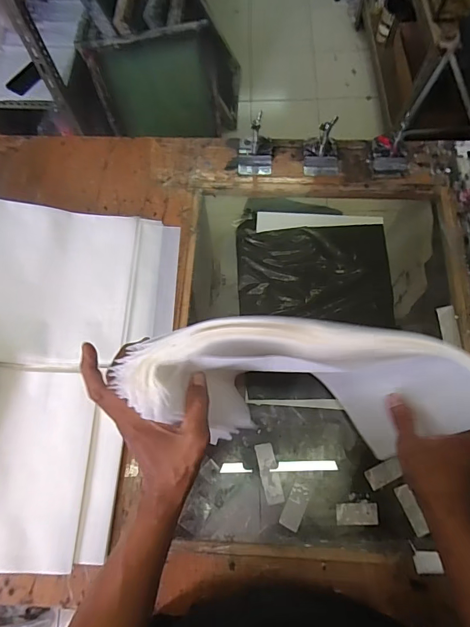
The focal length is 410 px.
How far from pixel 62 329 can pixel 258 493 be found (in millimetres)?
369

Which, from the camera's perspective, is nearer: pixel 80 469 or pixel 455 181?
pixel 80 469

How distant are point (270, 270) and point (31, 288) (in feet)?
1.228

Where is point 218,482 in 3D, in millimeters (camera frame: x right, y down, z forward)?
(-23, 234, 563)

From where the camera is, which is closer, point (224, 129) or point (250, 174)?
point (250, 174)

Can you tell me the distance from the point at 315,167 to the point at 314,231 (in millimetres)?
124

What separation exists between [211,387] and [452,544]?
0.337 m

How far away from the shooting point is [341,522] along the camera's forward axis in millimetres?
539

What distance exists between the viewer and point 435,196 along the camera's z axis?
2.273 ft

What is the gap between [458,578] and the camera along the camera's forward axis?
1.195ft

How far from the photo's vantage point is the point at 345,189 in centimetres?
70.5

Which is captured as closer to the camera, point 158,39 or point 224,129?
point 158,39

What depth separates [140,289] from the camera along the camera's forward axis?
0.643m

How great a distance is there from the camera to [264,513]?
1.798ft

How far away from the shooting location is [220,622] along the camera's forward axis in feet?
1.642

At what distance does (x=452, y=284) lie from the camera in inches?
25.48

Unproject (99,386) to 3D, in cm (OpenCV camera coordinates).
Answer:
(-12.5, 6.8, 37.5)

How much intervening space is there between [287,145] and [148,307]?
0.391 metres

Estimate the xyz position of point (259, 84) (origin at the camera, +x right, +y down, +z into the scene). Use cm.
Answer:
(10.5, -99.6, 176.7)

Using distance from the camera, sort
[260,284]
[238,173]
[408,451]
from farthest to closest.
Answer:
[238,173] > [260,284] > [408,451]

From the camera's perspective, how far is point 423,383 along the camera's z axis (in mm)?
407

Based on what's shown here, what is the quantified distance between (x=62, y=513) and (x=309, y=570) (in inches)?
12.87

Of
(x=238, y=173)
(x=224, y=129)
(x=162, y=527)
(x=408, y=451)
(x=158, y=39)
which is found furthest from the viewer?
(x=224, y=129)
